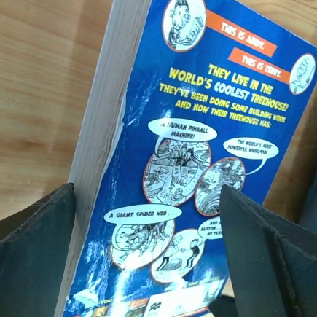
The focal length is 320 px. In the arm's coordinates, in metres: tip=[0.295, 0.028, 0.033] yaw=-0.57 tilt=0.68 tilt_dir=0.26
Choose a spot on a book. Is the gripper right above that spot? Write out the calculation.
Book: pixel (178, 159)
Where the gripper would land: (147, 190)
Error right in the picture ≈ 0.017 m
Error up in the picture ≈ 0.013 m
Picture right, in the arm's axes = (cos(yaw), sin(yaw)) = (cos(-0.57), sin(-0.57)) = (0.842, -0.540)
Picture up, in the arm's axes = (-sin(yaw), cos(yaw)) = (0.540, 0.842)
Move = error right × picture right + error up × picture up = 0.017 × (0.842, -0.540) + 0.013 × (0.540, 0.842) = (0.021, 0.002) m
Goal = tip + move = (0.295, 0.028) + (0.021, 0.002) = (0.316, 0.030) m
Length of the move = √(0.021² + 0.002²) = 0.021 m
Lined up (within 0.02 m)? 0.021 ≥ 0.02, so no
